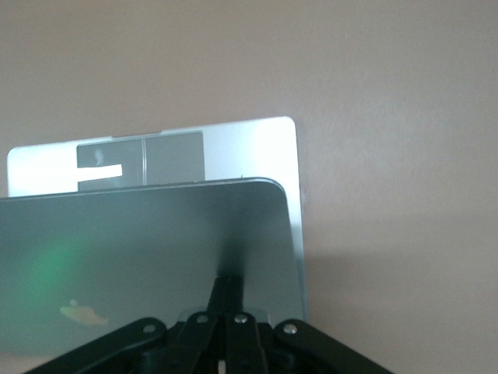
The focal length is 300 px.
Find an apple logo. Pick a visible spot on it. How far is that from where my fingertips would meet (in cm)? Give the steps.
Where the fingertips would meet: pixel (231, 298), depth: about 16.4 cm
Apple logo: pixel (82, 315), depth: about 18.8 cm
Forward = object depth - fingertip depth = 18.8 - 16.4 = 2.4 cm
Right of the fingertips: about -9.5 cm
Down from the fingertips: about 2.0 cm
Straight-line distance = sqrt(forward^2 + right^2 + down^2) = sqrt(2.4^2 + (-9.5)^2 + 2.0^2) = 10.0 cm
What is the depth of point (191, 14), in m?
0.294
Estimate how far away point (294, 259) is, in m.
0.143
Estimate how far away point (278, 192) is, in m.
0.122
